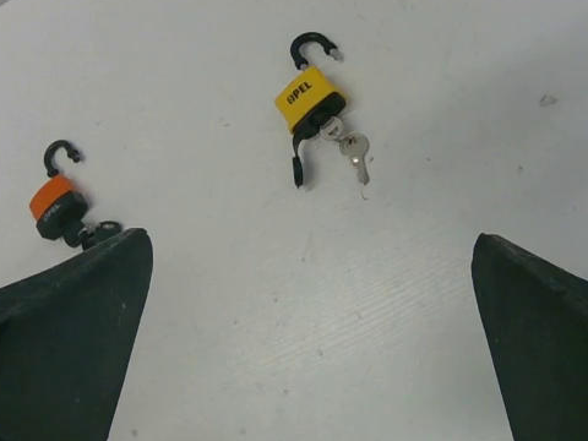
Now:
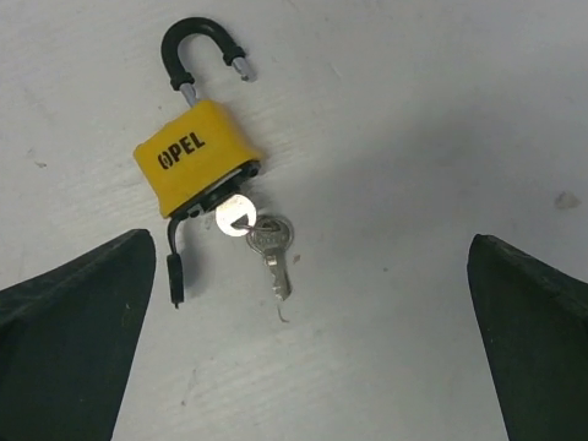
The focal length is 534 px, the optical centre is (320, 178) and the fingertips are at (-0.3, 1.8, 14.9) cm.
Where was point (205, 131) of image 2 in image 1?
[311, 80]
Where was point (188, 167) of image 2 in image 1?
[302, 99]
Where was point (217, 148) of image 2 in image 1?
[318, 87]
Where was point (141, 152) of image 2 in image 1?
[278, 99]
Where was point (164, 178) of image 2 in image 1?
[290, 108]
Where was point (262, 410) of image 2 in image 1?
[353, 259]
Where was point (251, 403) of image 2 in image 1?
[345, 256]
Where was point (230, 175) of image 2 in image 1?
[326, 98]
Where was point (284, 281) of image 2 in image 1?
[364, 173]
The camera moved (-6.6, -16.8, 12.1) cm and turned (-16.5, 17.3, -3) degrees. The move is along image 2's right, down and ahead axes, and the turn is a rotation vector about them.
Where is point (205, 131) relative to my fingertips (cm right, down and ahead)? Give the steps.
In image 1: (311, 80)
Lens distortion: small
With the camera's turn undone = (311, 80) rotated by (16.5, -17.3, 3) degrees = (143, -110)
Shift in y = -110 - 131 = -241 px
Pixels from centre = -110 - 178 = -288 px
Depth = (focal length · move down - pixels from centre · move ahead) / shift = (534 · (-16.8) - (-288) · 12.1) / (-241) = (-8971.2 - (-3484.8)) / (-241) = -5486.4 / (-241) = 22.8 cm
Right of the camera = (x - centre x) · depth / focal length = (205 - 320) · 22.8 / 534 = -4.9 cm
Down from the camera = (y - centre y) · depth / focal length = (131 - 178) · 22.8 / 534 = -2.0 cm
Offset = (right, down, depth) - fingertips = (-4.9, -2.0, 22.8) - (-0.3, 1.8, 14.9) = (-4.6, -3.8, 7.9) cm
Would closing now pinch that exact spot? no
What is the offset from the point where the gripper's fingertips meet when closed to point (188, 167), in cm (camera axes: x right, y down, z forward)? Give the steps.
In image 1: (302, 99)
Lens distortion: small
With the camera's turn undone = (302, 99) rotated by (16.5, -17.3, 3) degrees = (132, -87)
Shift in y = -87 - 167 = -254 px
Pixels from centre = -87 - 178 = -265 px
Depth = (focal length · move down - pixels from centre · move ahead) / shift = (534 · (-16.8) - (-265) · 12.1) / (-254) = (-8971.2 - (-3206.5)) / (-254) = -5764.7 / (-254) = 22.7 cm
Right of the camera = (x - centre x) · depth / focal length = (188 - 320) · 22.7 / 534 = -5.6 cm
Down from the camera = (y - centre y) · depth / focal length = (167 - 178) · 22.7 / 534 = -0.5 cm
Offset = (right, down, depth) - fingertips = (-5.6, -0.5, 22.7) - (-0.3, 1.8, 14.9) = (-5.3, -2.3, 7.8) cm
Would closing now pinch that exact spot? no
